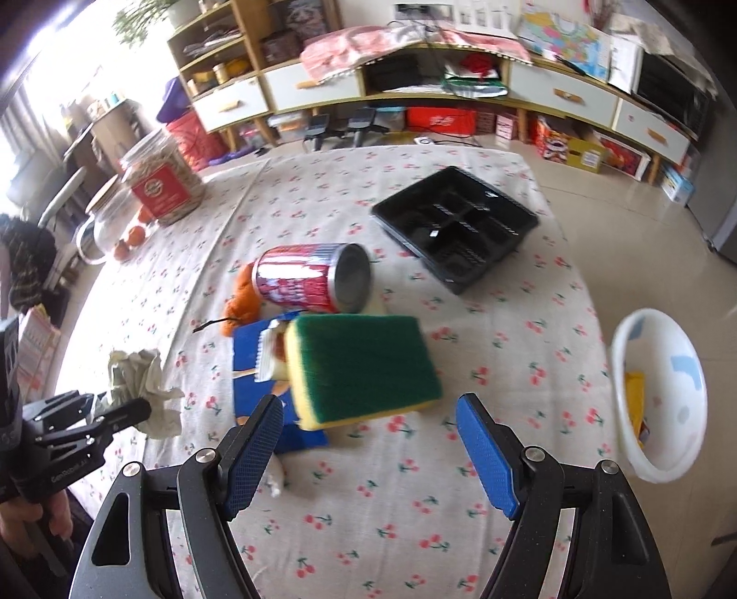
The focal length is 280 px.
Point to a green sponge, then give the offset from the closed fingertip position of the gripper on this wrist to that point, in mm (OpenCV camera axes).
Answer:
(363, 363), offset (-5, -15, 24)

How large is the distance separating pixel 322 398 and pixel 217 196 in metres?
0.389

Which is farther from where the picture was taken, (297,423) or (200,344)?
(200,344)

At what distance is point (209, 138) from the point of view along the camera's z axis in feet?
3.412

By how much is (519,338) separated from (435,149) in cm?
28.8

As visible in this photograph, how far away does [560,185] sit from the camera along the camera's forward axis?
0.736 m

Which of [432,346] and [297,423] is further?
[432,346]

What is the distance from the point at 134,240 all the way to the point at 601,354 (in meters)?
0.643

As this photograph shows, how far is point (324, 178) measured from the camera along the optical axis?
333 mm

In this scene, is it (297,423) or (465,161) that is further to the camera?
(465,161)

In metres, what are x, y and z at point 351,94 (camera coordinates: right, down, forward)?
(-0.073, -0.878, 0.822)

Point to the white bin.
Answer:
[663, 396]

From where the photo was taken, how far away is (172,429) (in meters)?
0.170

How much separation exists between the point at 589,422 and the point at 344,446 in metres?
0.189

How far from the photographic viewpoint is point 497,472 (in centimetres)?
7.0

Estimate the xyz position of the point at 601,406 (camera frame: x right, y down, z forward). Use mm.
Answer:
(186, 66, 165)

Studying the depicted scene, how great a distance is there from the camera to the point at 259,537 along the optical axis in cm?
15.4

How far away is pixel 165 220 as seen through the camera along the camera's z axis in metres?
0.349

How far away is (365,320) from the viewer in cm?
16.6
